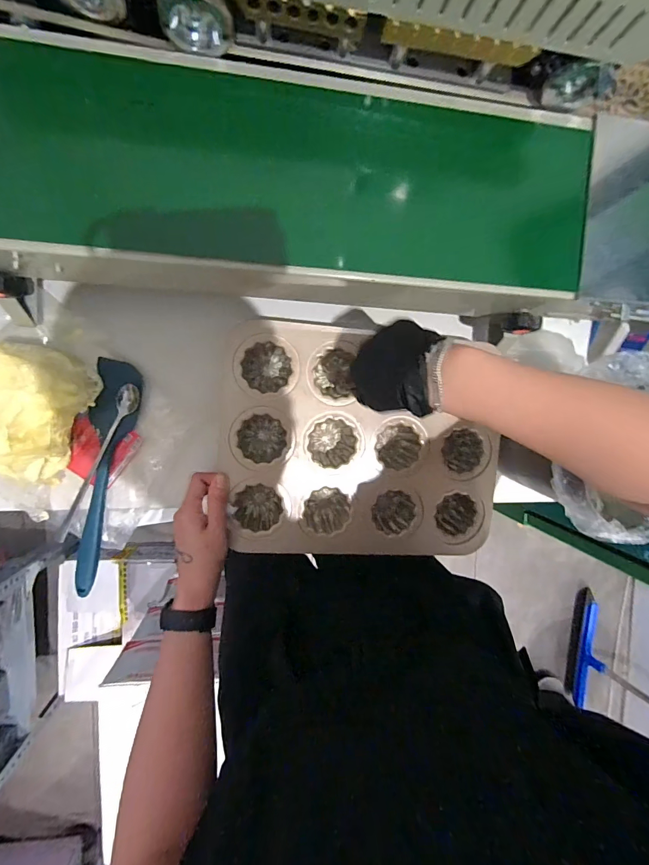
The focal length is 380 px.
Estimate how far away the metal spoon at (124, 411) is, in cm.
42.7
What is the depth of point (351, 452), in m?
0.425
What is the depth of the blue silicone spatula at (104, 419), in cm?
42.9
